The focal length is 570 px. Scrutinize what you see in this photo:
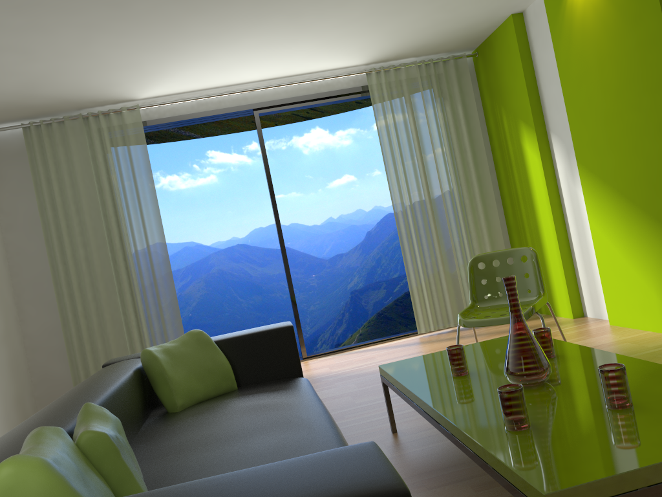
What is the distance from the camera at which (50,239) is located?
5053 mm

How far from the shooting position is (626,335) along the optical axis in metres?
3.94

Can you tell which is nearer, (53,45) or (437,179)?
(53,45)

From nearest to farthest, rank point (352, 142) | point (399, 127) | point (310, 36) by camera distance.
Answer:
point (310, 36), point (399, 127), point (352, 142)

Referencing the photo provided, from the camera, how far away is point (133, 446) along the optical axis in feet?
7.28

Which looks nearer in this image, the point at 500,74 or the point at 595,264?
the point at 595,264

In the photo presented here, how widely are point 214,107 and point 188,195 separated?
6.14 meters

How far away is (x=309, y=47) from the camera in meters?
4.70

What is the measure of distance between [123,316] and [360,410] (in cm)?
266

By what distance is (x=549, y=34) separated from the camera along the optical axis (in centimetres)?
456

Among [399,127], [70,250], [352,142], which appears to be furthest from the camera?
[352,142]

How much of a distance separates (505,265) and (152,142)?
29.5 ft

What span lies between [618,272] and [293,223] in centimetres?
807

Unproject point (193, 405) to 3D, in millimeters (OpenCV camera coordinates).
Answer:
(-647, 739, 2702)

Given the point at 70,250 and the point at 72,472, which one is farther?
the point at 70,250

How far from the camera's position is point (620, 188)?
3922 mm

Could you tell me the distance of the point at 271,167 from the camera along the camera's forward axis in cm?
1164

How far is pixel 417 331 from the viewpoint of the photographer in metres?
5.45

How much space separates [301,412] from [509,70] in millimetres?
3965

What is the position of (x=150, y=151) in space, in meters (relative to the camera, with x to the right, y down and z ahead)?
(-3.49, -1.87, 11.09)

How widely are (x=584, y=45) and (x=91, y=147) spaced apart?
4.10m

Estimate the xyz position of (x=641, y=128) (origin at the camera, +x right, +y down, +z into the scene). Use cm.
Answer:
(196, -76, 361)

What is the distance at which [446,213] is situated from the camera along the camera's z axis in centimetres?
550
